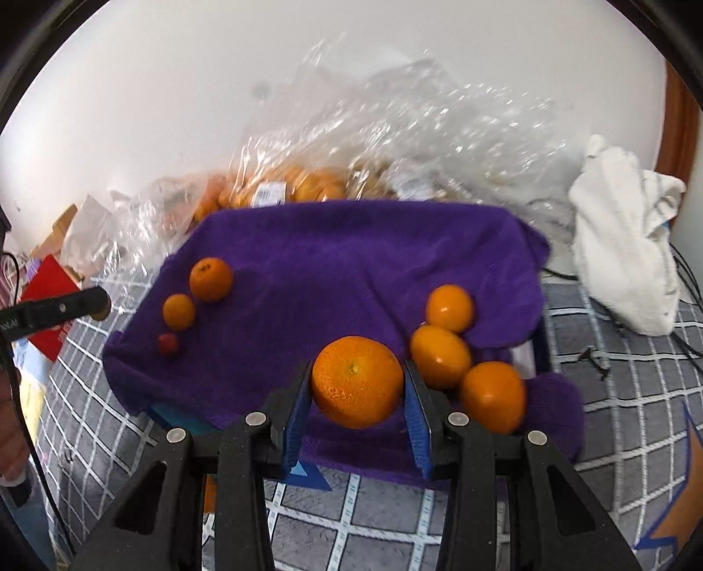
Input: What is the distance between the camera and pixel (440,203) (centimeters)? Digits only.
Output: 22.0
Input: What is the distance between the camera and pixel (511,337) (centimeters)? Digits only.
Output: 14.6
Input: What is the distance between the camera and pixel (437,153) (centimeters)? Digits only.
Output: 25.9
Input: What is the distance between the camera and pixel (422,153) (centimeters)? Digits only.
Output: 26.2
Input: What is the distance between the camera and pixel (215,243) (centimeters)? Digits only.
Output: 27.0
Input: What is the distance between the camera and pixel (279,497) (centimeters)? Digits only.
Output: 12.5
